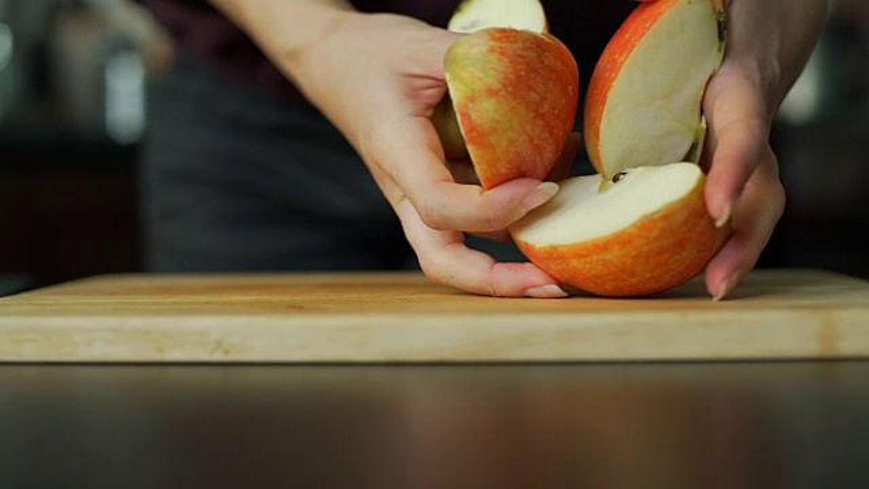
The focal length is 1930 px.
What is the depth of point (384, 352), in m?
0.64
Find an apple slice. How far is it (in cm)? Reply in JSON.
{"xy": [623, 231], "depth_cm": 66.1}
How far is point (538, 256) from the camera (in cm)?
69.2
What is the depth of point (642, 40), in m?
0.69
